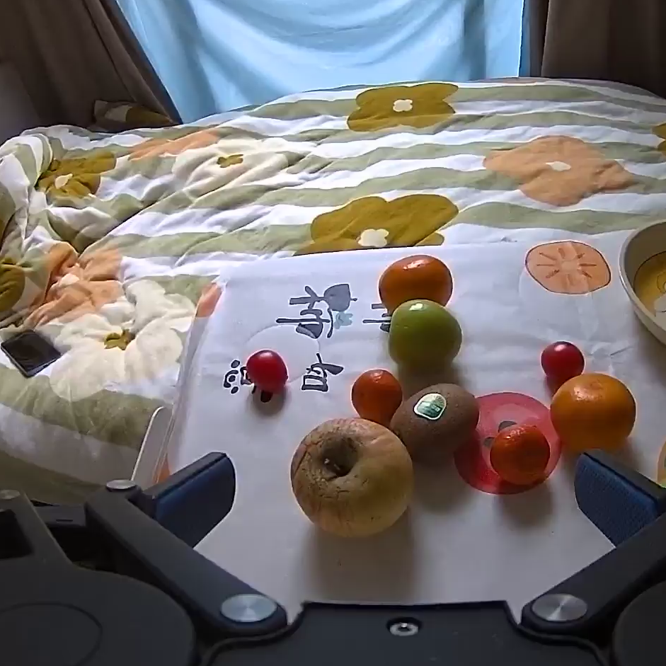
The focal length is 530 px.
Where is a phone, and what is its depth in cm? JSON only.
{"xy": [31, 351], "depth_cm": 76.3}
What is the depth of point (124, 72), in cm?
142.4
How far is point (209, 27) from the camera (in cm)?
143.5
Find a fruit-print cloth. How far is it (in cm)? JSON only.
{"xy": [484, 541], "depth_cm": 31.4}
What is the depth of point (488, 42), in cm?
155.0
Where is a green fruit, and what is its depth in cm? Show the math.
Position in the image: (424, 333)
Edges: (415, 374), (433, 302)
Apparent span = sqrt((433 - 415)^2 + (374 - 302)^2) = 74 px
Physical span: about 5.6 cm
Depth = focal length * physical span / apparent span = 530 * 5.6 / 74 = 40.1 cm
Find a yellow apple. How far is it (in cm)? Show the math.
Position in the image: (351, 478)
Edges: (291, 478), (413, 478)
Apparent span = 413 - 291 = 122 px
Physical span: about 7.2 cm
Depth = focal length * physical span / apparent span = 530 * 7.2 / 122 = 31.3 cm
